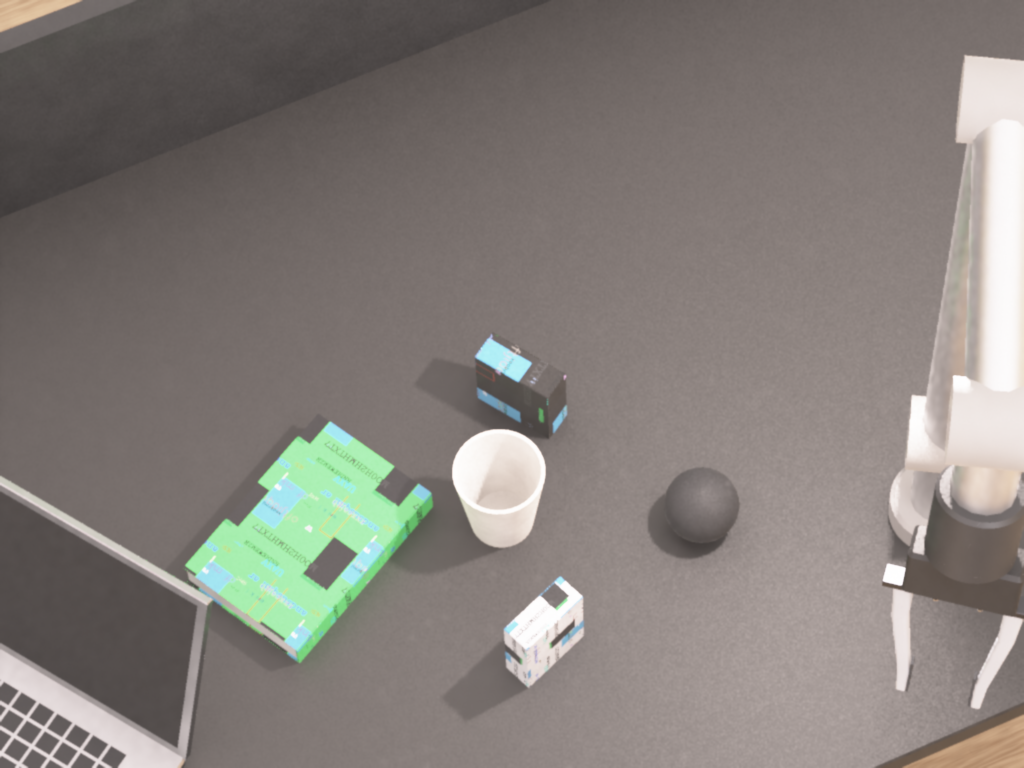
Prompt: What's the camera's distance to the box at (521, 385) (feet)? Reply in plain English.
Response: The box at (521, 385) sits about 11 ft away.

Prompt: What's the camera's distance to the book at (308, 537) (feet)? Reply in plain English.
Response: The book at (308, 537) sits about 11 ft away.

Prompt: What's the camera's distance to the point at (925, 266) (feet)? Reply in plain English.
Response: The point at (925, 266) sits about 12 ft away.

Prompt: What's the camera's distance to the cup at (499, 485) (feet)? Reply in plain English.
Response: The cup at (499, 485) sits about 11 ft away.

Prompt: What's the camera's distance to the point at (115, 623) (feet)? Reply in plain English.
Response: The point at (115, 623) sits about 11 ft away.

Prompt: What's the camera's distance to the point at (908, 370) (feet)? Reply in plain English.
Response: The point at (908, 370) sits about 11 ft away.

